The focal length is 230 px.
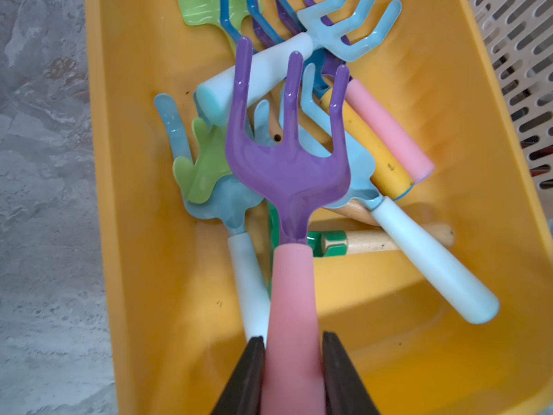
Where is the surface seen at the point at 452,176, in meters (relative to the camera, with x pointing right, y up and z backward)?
(0.136, 0.022, -0.170)

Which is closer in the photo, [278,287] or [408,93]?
[278,287]

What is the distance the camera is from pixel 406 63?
0.198m

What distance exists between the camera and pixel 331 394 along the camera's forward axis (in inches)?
2.57

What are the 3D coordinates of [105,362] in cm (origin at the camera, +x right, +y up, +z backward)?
(-11.6, -9.9, -16.6)

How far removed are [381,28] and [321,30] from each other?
0.056m

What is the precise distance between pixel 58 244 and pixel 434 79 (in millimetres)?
305

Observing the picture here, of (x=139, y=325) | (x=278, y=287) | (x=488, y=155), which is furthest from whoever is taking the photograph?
(x=488, y=155)

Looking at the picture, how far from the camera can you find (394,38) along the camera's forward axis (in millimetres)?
204

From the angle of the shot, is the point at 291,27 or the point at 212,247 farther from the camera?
the point at 291,27

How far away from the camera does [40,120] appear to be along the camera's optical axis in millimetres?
195

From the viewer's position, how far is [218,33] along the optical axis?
21.5cm

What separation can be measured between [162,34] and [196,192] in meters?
0.135

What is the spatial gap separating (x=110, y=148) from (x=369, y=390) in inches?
8.51

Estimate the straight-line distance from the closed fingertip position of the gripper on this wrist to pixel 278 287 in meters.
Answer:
0.025

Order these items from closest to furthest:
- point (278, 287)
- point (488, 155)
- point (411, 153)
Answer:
point (278, 287) → point (488, 155) → point (411, 153)

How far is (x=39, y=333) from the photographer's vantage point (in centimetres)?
16.7

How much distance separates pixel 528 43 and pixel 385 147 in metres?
0.133

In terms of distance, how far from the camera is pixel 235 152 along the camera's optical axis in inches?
4.49

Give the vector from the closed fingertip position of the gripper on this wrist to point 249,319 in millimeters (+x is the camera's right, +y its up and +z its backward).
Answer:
(-24, -17, -60)

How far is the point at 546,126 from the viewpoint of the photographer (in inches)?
6.32

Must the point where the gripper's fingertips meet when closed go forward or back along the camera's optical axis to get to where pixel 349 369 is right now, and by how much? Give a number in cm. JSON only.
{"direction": "back", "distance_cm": 2.3}

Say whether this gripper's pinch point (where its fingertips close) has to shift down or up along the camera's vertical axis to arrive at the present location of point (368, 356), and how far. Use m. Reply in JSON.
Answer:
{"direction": "down", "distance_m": 0.055}

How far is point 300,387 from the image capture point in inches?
2.76

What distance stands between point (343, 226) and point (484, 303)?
0.330 feet

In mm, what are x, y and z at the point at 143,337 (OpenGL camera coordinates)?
(-68, -62, -123)
